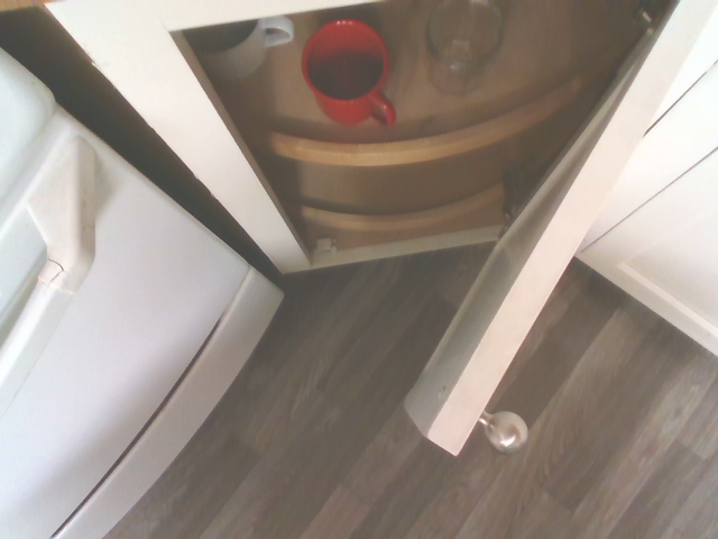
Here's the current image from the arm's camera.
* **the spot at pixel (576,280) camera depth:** 112.6cm
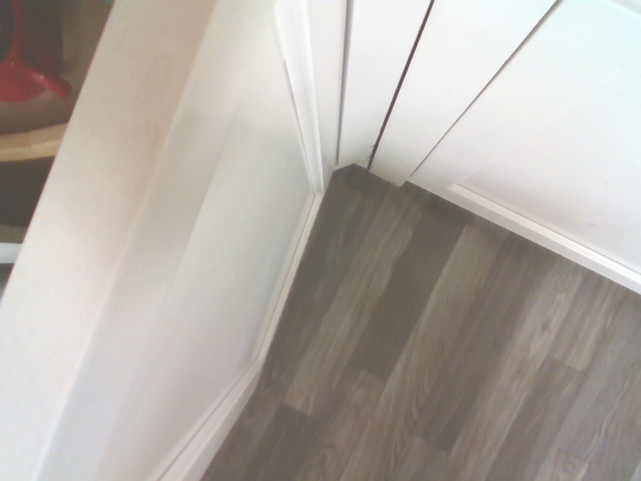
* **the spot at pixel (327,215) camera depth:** 89.0cm
